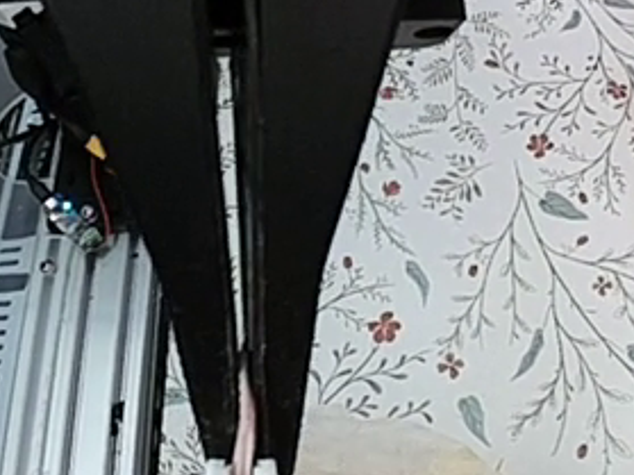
1. Which object, the spot at (201,162) or the spot at (39,151), has more distance to the camera?
the spot at (39,151)
2. Please tell me the depth of the spot at (198,339) as seen from the camera. [cm] Roughly is fine.
10 cm
3. What's nearer the camera in this picture, the spot at (501,7) or the spot at (466,380)?
the spot at (466,380)
4. Distance from camera: which is greater, the spot at (10,373) or the spot at (310,14)?
the spot at (10,373)
5. Distance of the spot at (198,339) relative to the spot at (466,380), in cm? Roughly is fine.
35 cm
6. Find the distance between the spot at (39,151) and the spot at (10,373). [cm] Roughly is fine.
18 cm
